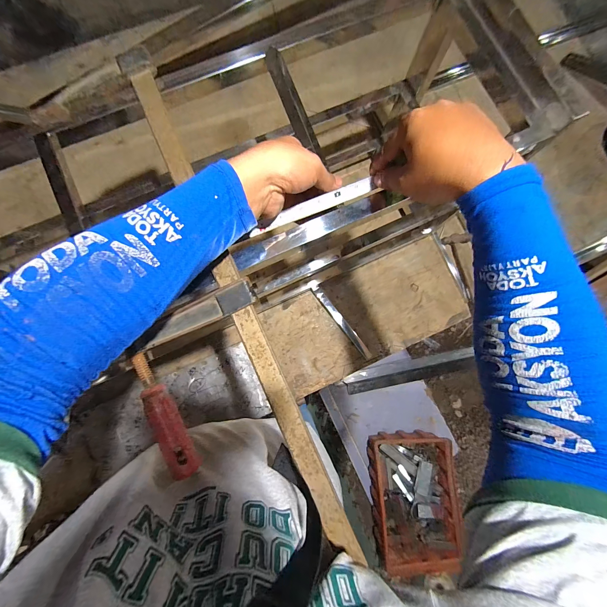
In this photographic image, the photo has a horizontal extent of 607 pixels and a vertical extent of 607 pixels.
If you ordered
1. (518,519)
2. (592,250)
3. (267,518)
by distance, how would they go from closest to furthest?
1. (518,519)
2. (267,518)
3. (592,250)

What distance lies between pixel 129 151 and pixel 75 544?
90.5 centimetres

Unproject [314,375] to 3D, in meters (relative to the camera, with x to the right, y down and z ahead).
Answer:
(0.028, 0.185, 0.670)

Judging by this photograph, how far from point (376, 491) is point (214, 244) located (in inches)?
58.78

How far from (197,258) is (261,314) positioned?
454 millimetres

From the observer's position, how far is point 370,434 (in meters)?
1.384

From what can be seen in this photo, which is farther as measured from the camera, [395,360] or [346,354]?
[395,360]

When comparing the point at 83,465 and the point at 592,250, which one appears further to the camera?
the point at 592,250

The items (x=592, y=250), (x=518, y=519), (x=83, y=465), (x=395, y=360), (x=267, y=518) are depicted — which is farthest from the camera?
(x=395, y=360)

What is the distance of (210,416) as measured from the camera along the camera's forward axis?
65.4 cm

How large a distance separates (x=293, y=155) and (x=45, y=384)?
0.279m

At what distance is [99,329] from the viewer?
19.9cm

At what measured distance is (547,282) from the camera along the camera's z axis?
20.9 cm

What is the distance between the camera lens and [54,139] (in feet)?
1.139

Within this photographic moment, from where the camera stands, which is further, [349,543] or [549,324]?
[349,543]

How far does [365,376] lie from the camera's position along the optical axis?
1413mm

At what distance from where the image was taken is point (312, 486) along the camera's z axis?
28.5cm

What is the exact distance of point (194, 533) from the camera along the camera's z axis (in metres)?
0.242

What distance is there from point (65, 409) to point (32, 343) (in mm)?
75

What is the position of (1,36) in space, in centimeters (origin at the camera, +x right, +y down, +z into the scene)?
(-128.7, -113.7, 111.5)

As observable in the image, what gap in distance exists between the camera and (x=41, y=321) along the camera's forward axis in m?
0.174

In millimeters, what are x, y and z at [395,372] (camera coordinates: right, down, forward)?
(508, 383, 1447)

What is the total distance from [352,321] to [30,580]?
2.046 feet
